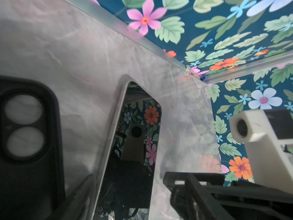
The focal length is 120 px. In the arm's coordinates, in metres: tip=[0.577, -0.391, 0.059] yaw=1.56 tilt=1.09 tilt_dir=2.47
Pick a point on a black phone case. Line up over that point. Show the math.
Black phone case: pixel (10, 145)
Going straight down, the gripper lands at: (114, 177)
Error right in the picture ≈ -0.072 m
Error up in the picture ≈ 0.025 m
Picture right, in the arm's axes = (cos(yaw), sin(yaw)) = (cos(1.56), sin(1.56)) = (0.011, 1.000)
Picture up, in the arm's axes = (-sin(yaw), cos(yaw)) = (-1.000, 0.011)
Move = error right * picture right + error up * picture up = -0.072 * (0.011, 1.000) + 0.025 * (-1.000, 0.011) = (-0.026, -0.072) m
Goal = tip + move = (0.577, -0.391) + (-0.026, -0.072) = (0.551, -0.463) m
Length of the move = sqrt((-0.026)^2 + (-0.072)^2) = 0.077 m
Already lined up (within 0.02 m)? 0.077 >= 0.02, so no
